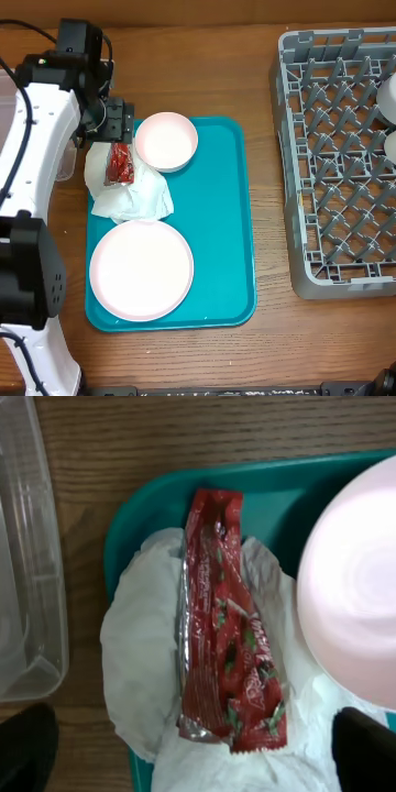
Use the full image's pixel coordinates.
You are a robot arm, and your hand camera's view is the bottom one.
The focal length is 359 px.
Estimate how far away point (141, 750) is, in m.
0.20
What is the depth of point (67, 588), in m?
0.21
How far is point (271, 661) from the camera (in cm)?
18.3
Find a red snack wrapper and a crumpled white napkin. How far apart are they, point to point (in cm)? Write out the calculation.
Red snack wrapper: at (222, 626), depth ≈ 19.0 cm
Crumpled white napkin: at (141, 660), depth ≈ 19.2 cm
Difference in the image plane ≈ 4.7 cm
Depth difference = 19.2 − 19.0 = 0.2 cm
Distance = √(difference in the image plane² + depth difference²) = √(4.7² + 0.2²) = 4.7 cm
